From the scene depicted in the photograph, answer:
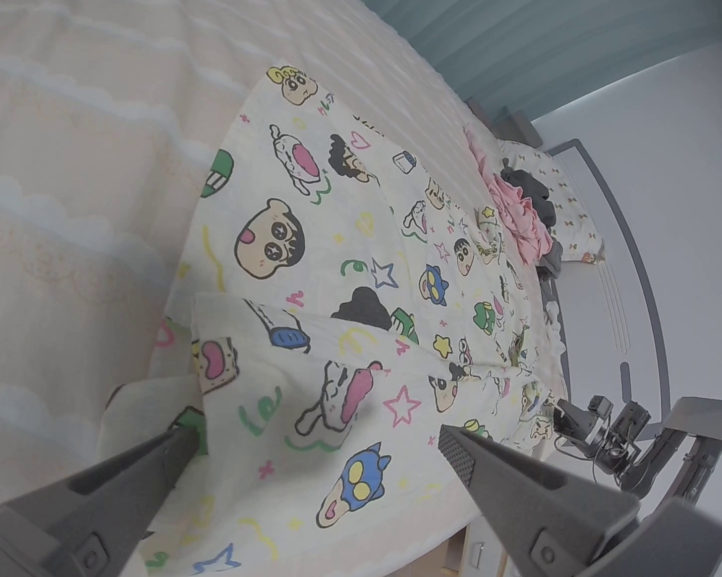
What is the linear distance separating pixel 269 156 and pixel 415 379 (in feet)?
0.56

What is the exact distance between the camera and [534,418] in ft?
1.12

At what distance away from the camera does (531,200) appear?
2.275 ft

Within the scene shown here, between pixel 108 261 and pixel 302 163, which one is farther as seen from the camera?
pixel 302 163

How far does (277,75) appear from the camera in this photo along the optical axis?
0.561 feet

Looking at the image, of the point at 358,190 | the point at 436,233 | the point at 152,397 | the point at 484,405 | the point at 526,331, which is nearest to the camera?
the point at 152,397

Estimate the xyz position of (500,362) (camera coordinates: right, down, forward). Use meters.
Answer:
(0.188, 0.094, 0.318)

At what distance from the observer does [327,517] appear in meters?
0.10

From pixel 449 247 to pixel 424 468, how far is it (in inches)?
9.11

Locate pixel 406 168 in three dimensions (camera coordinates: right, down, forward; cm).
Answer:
(4.9, -12.4, 25.6)

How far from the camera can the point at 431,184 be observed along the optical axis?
0.30 metres

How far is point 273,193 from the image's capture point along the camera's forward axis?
14.5 centimetres

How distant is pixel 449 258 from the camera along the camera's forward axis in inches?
11.42

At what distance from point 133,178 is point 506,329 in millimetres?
461

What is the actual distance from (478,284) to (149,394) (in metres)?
0.35

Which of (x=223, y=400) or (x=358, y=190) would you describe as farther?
(x=358, y=190)

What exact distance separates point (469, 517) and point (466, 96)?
1.90 m

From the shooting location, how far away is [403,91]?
0.42 meters

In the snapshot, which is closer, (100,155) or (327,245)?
(100,155)

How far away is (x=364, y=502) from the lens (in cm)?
11.7

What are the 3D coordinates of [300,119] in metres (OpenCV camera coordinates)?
(-0.044, -0.136, 0.181)

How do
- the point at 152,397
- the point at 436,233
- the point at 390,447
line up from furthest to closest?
the point at 436,233, the point at 390,447, the point at 152,397

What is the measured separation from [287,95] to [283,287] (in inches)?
6.52
